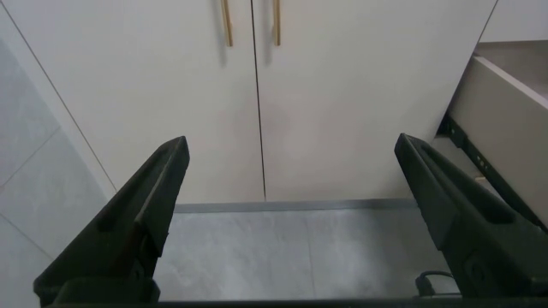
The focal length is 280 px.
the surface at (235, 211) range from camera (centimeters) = 89.6
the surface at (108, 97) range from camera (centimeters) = 54.4
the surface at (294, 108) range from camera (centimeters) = 58.1
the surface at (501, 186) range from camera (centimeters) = 47.6
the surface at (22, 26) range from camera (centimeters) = 45.1
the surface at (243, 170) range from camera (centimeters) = 70.5
